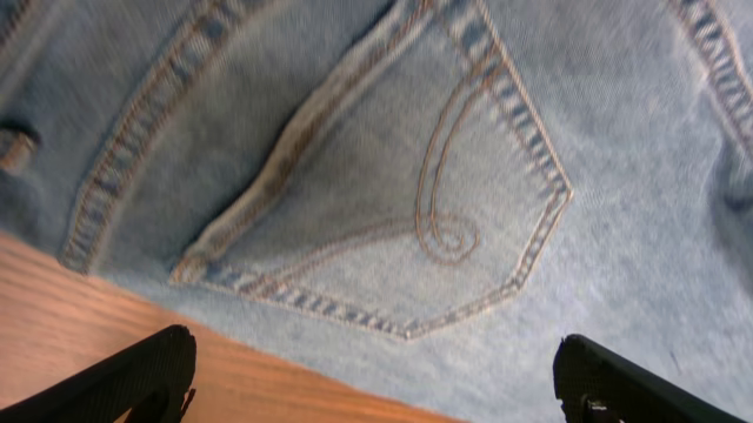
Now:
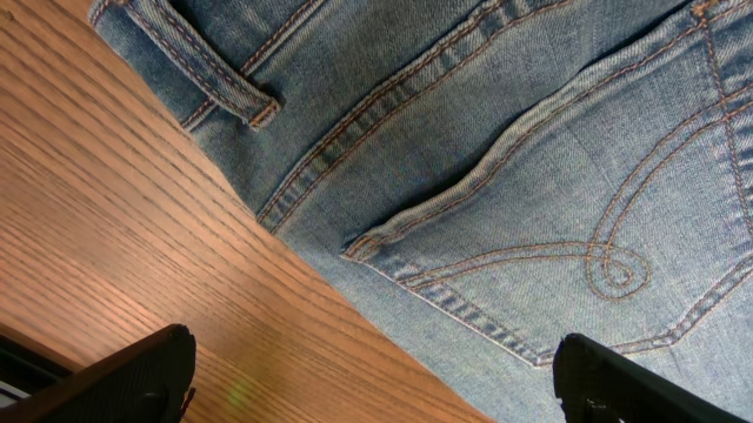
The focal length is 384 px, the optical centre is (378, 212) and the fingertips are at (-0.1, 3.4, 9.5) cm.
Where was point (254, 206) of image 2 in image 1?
[50, 249]
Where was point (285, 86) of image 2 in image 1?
[32, 119]
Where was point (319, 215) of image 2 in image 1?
[127, 246]
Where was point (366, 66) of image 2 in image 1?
[105, 86]
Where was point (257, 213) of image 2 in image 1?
[57, 257]
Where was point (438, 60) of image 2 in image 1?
[171, 70]
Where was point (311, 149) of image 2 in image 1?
[84, 180]
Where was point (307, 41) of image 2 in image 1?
[39, 65]
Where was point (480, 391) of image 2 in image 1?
[365, 376]
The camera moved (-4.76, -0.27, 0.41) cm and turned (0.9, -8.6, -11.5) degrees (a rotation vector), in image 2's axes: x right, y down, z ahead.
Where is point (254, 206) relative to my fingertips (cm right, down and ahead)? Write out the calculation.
In image 1: (50, 249)
Lens distortion: small
Corrected for the turn = (50, 249) rotated by (-0.9, 8.6, 11.5) degrees = (137, 197)
Shift in x = 137 − 254 = -117 px
Pixels from centre = 137 − 378 = -241 px
Depth = (focal length × move right − pixels from centre × move ahead) / shift = (384 × (-4.76) − (-241) × 0.41) / (-117) = (-1827.84 − (-98.81)) / (-117) = -1729.03 / (-117) = 14.8 cm
Right of the camera = (x − centre x) × depth / focal length = (254 − 378) × 14.8 / 384 = -4.8 cm
Down from the camera = (y − centre y) × depth / focal length = (206 − 212) × 14.8 / 384 = -0.2 cm
From the fingertips = (right, down, depth) − fingertips = (-4.8, -0.2, 14.8) − (-0.1, 3.4, 9.5) = (-4.7, -3.6, 5.3) cm
Between the fingers? no
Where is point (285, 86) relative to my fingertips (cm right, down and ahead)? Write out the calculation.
In image 1: (32, 119)
Lens distortion: small
Corrected for the turn = (32, 119) rotated by (-0.9, 8.6, 11.5) degrees = (147, 81)
Shift in x = 147 − 285 = -138 px
Pixels from centre = 147 − 378 = -231 px
Depth = (focal length × move right − pixels from centre × move ahead) / shift = (384 × (-4.76) − (-231) × 0.41) / (-138) = (-1827.84 − (-94.71)) / (-138) = -1733.13 / (-138) = 12.6 cm
Right of the camera = (x − centre x) × depth / focal length = (285 − 378) × 12.6 / 384 = -3.1 cm
Down from the camera = (y − centre y) × depth / focal length = (86 − 212) × 12.6 / 384 = -4.1 cm
From the fingertips = (right, down, depth) − fingertips = (-3.1, -4.1, 12.6) − (-0.1, 3.4, 9.5) = (-3.0, -7.5, 3.1) cm
Between the fingers? no
